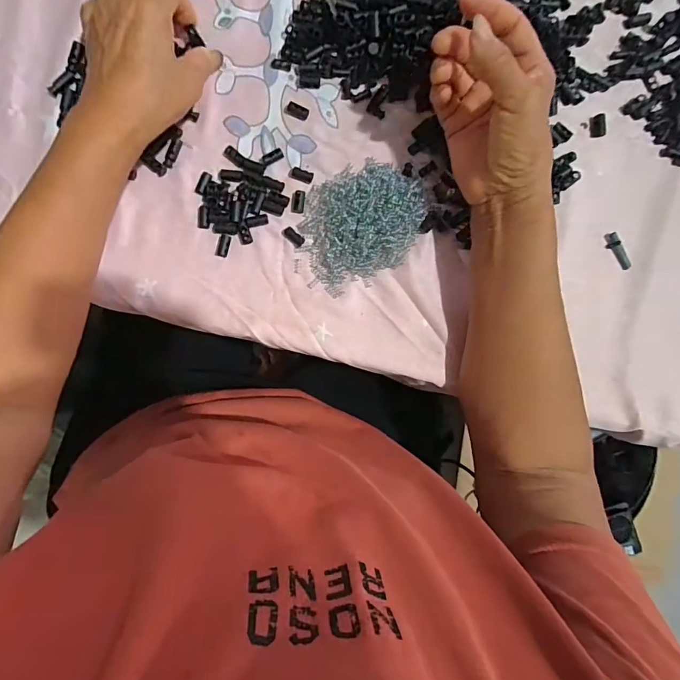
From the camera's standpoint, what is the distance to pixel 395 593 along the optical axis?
221 millimetres

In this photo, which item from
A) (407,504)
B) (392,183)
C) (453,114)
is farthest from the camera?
(392,183)

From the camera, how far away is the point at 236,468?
30.0 centimetres

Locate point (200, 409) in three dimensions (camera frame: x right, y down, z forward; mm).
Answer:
(-128, 64, 384)

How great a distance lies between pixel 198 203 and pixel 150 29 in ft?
0.40

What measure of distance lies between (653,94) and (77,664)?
1.826 feet

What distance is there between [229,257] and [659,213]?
0.38m

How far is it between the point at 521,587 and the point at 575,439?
0.420ft

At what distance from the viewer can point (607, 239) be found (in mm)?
377

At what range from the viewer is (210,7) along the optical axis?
1.203ft

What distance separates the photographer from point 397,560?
238 mm

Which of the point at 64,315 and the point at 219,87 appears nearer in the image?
the point at 64,315

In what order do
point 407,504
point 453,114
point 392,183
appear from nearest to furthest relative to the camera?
point 407,504
point 453,114
point 392,183

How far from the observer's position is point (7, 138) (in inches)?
14.14

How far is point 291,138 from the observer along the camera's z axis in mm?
371

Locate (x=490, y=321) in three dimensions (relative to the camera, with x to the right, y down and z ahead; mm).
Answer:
(119, -15, 330)

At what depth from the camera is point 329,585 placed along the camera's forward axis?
21.8 centimetres

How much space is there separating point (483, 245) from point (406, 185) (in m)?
0.09

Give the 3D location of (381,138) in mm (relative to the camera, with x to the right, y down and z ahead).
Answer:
(37, -179, 371)

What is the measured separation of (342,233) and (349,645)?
286mm

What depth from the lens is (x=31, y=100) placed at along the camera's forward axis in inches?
14.10

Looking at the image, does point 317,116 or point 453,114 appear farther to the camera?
point 317,116
